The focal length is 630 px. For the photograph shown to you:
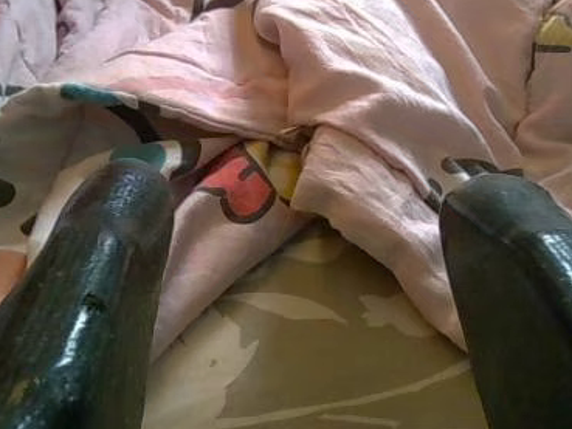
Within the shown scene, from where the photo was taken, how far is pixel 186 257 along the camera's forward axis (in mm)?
272

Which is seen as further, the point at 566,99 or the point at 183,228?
the point at 566,99

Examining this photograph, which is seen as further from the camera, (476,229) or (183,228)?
(183,228)

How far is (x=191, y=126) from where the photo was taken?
0.302m

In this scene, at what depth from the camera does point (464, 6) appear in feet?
1.148

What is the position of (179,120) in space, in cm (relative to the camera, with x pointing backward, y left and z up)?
(-29.8, 5.3, 4.6)

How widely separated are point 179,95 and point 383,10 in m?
0.126

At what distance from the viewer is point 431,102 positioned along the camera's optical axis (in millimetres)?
297

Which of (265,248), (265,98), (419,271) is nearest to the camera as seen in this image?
(419,271)

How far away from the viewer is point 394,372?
10.51 inches

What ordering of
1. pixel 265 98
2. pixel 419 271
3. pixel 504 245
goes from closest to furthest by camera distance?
pixel 504 245 < pixel 419 271 < pixel 265 98

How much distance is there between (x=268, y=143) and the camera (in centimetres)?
31.6

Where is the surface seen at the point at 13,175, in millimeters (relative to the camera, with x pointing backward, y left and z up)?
(-276, 125, 18)

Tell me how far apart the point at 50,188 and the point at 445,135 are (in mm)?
187

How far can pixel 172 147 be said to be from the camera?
291 millimetres

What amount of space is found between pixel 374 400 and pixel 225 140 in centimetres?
13.8

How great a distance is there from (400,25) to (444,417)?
0.201 meters

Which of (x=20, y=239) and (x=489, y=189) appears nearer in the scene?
(x=489, y=189)

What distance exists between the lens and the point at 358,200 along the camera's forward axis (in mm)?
261

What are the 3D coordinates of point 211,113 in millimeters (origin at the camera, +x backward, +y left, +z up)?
(-300, 37, 49)

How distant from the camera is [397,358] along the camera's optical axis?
0.269 meters

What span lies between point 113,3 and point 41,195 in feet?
0.775
